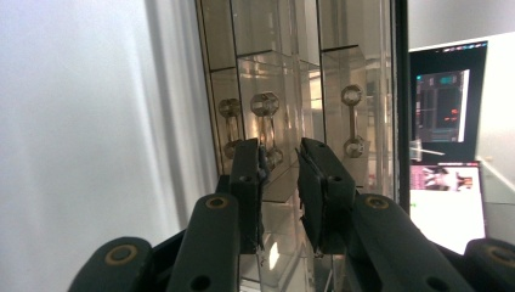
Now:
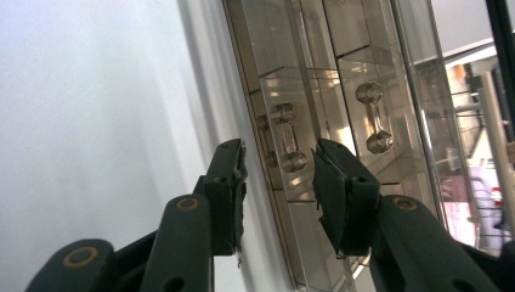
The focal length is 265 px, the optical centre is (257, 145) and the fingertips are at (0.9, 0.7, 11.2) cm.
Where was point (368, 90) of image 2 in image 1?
[352, 92]
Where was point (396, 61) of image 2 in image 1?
[382, 66]
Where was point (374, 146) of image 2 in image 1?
[349, 150]
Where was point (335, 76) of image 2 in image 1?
[314, 69]
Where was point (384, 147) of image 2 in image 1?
[358, 152]
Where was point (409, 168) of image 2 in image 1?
[378, 174]
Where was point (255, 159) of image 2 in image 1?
[209, 147]
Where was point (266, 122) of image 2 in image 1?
[232, 108]
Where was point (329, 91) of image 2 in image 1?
[305, 85]
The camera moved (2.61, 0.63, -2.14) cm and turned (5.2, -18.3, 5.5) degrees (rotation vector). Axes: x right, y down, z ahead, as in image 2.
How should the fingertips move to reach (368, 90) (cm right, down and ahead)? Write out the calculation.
Same point in image 1: (352, 92)
Lens distortion: small
Corrected for the turn = (352, 92) rotated by (-5.2, 18.3, -5.5) degrees = (455, 94)
Parallax in x = 455 - 368 = 87 px
Pixels from centre = 455 - 257 = 198 px
Depth = (focal length * move right - pixels from centre * move ahead) / parallax = (265 * 2.61 - 198 * (-2.14)) / 87 = (691.65 - (-423.72)) / 87 = 1115.37 / 87 = 12.8 cm
Right of the camera = (x - centre x) * depth / focal length = (368 - 257) * 12.8 / 265 = 5.4 cm
Down from the camera = (y - centre y) * depth / focal length = (90 - 145) * 12.8 / 265 = -2.7 cm
Offset = (right, down, depth) - fingertips = (5.4, -2.7, 12.8) - (0.9, 0.7, 11.2) = (4.5, -3.4, 1.6) cm
Between the fingers? no
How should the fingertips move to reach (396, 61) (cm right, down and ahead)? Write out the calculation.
Same point in image 1: (382, 66)
Lens distortion: small
Corrected for the turn = (382, 66) rotated by (-5.2, 18.3, -5.5) degrees = (493, 58)
Parallax in x = 493 - 396 = 97 px
Pixels from centre = 493 - 257 = 236 px
Depth = (focal length * move right - pixels from centre * move ahead) / parallax = (265 * 2.61 - 236 * (-2.14)) / 97 = (691.65 - (-505.04)) / 97 = 1196.69 / 97 = 12.3 cm
Right of the camera = (x - centre x) * depth / focal length = (396 - 257) * 12.3 / 265 = 6.5 cm
Down from the camera = (y - centre y) * depth / focal length = (61 - 145) * 12.3 / 265 = -3.9 cm
Offset = (right, down, depth) - fingertips = (6.5, -3.9, 12.3) - (0.9, 0.7, 11.2) = (5.6, -4.6, 1.1) cm
Between the fingers? no
